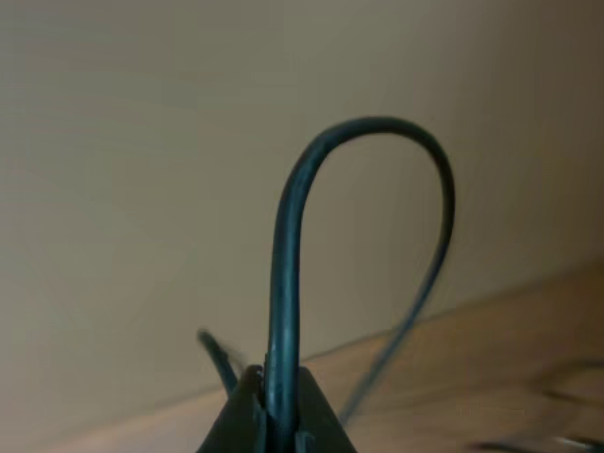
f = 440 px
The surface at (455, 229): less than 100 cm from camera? Yes
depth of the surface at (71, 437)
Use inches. 27.5 in
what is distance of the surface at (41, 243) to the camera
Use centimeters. 48.1 cm
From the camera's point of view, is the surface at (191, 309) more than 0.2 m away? Yes
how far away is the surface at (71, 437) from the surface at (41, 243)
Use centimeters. 40.5 cm
